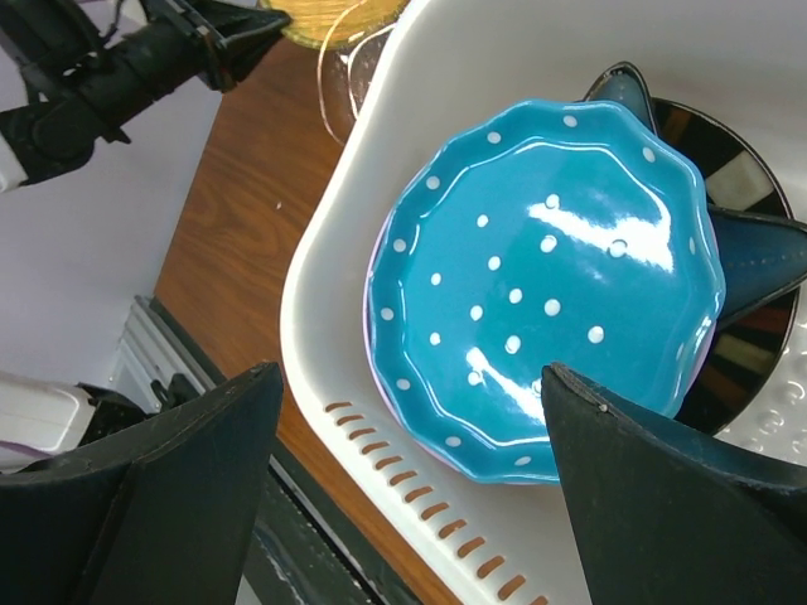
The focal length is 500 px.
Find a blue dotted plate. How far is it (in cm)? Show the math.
Location: (552, 238)
Edges: (378, 381), (705, 197)
Apparent size = √((705 − 378)² + (381 − 197)²) = 375 px
True size ≈ 19.4 cm
Distance = focal length × true size ÷ apparent size = 500 × 19.4 ÷ 375 = 25.9 cm
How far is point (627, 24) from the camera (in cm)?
24.3
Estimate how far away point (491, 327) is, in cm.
27.0
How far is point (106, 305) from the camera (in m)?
0.75
